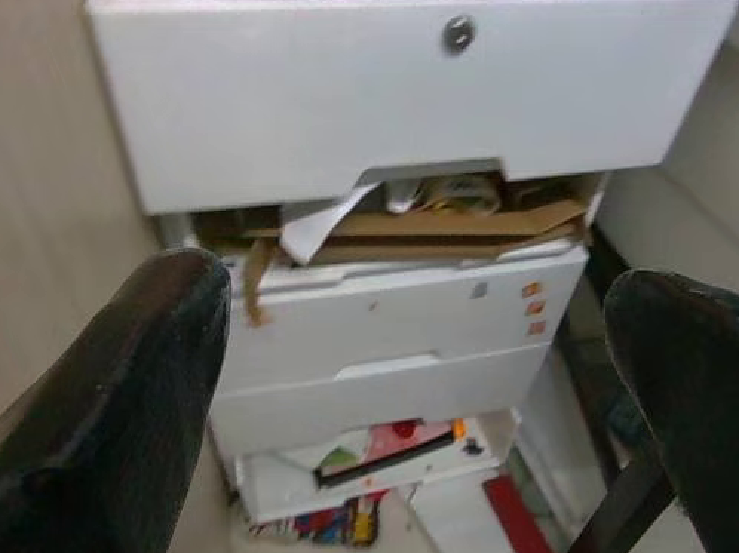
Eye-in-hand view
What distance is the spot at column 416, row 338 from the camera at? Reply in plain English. The spot at column 416, row 338 lies at roughly 644mm from the camera.
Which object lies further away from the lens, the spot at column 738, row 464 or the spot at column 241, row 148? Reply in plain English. Comparing the spot at column 738, row 464 with the spot at column 241, row 148, the object at greater depth is the spot at column 241, row 148.
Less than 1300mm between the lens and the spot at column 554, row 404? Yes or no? Yes
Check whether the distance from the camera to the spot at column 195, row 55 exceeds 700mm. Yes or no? No
